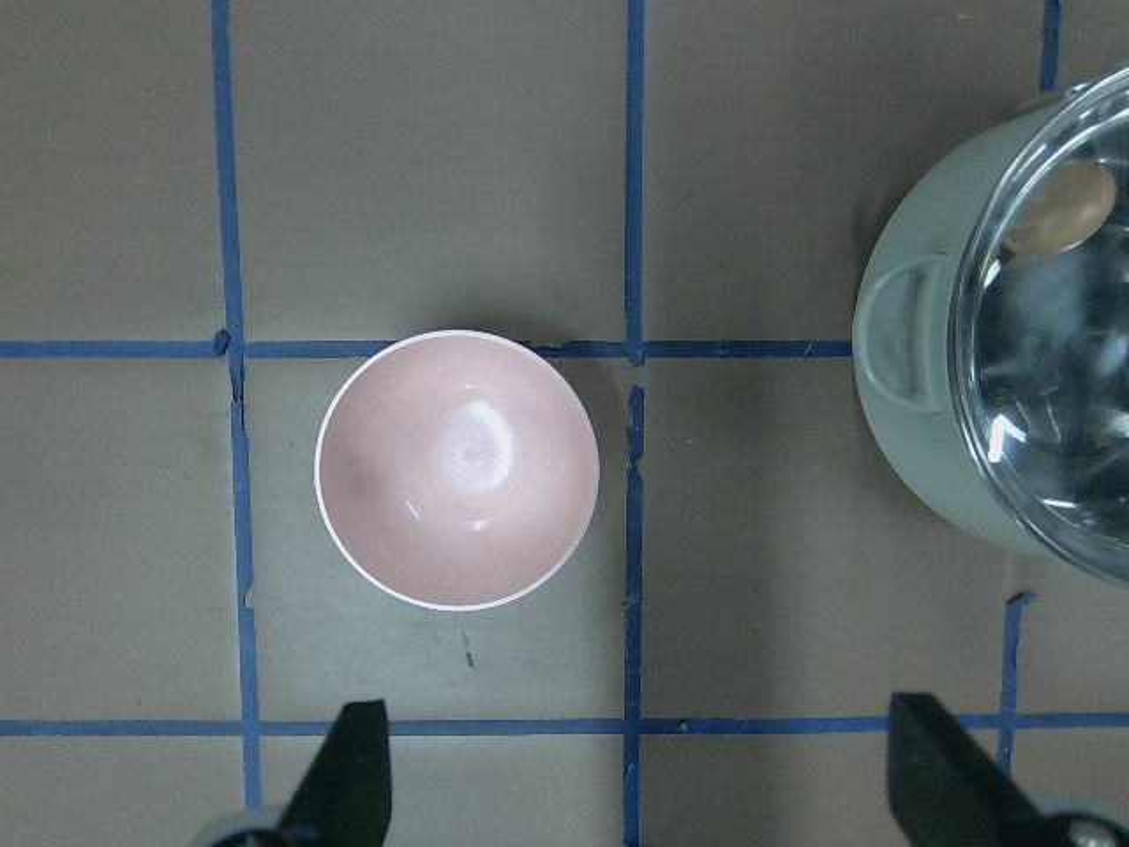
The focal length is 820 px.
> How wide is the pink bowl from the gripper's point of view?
5.9 inches.
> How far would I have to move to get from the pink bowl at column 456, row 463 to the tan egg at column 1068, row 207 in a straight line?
14.0 inches.
